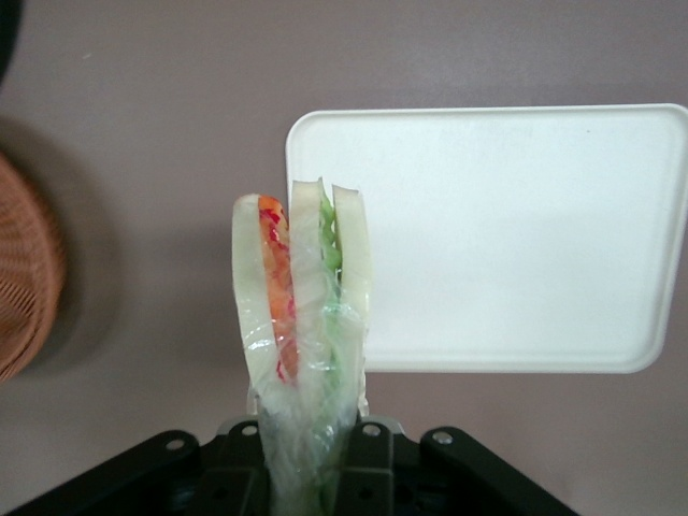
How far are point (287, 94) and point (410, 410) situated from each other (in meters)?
0.36

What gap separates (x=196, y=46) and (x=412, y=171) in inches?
9.26

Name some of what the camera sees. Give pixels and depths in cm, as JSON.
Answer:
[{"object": "tray", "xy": [516, 238], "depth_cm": 41.4}]

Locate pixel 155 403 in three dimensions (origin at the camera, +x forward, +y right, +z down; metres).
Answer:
(0.484, -0.224, 0.164)

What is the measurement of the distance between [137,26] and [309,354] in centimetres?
40.7

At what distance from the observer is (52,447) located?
507mm

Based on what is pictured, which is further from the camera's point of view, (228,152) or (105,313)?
(105,313)

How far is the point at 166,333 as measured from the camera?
1.515 ft

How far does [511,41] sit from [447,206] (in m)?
0.16

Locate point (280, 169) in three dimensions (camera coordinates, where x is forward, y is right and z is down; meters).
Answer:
(0.412, -0.066, -0.093)

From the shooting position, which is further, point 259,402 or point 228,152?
point 228,152

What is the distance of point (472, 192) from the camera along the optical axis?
0.41 metres

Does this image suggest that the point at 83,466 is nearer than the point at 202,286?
No

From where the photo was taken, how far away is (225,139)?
1.338 feet

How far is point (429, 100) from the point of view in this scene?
15.30 inches

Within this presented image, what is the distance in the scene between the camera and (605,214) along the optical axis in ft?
1.32

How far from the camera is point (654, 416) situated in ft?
1.49

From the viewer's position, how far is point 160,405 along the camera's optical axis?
0.48 m
